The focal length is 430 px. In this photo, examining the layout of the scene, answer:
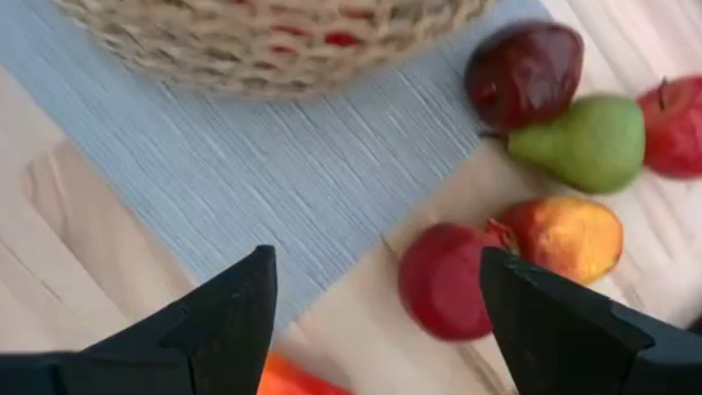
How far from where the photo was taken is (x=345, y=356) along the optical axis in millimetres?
329

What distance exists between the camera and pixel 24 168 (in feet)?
0.953

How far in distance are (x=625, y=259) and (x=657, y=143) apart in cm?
10.8

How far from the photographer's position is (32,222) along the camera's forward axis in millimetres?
291

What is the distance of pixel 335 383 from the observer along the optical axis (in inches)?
12.87

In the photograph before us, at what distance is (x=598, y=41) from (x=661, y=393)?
0.401 metres

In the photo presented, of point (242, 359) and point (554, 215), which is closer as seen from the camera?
point (242, 359)

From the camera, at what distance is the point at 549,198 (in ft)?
1.025

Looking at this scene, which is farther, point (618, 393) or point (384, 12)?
point (384, 12)

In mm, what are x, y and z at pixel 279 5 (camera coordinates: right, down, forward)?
(-33, -89, 196)

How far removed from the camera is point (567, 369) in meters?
0.075

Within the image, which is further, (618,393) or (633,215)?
(633,215)

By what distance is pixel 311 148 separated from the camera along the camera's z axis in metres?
0.328

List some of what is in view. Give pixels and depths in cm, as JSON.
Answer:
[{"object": "yellow-red fruit", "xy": [565, 238], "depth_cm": 29.5}, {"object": "green pear", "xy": [586, 143], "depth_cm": 30.0}, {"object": "red apple", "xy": [694, 126], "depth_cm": 31.4}]

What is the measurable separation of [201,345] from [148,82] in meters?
0.296

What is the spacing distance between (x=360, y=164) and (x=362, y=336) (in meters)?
0.133

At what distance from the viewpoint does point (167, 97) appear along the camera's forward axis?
12.16 inches

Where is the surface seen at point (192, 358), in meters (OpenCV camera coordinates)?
(-0.021, 0.022, 0.058)
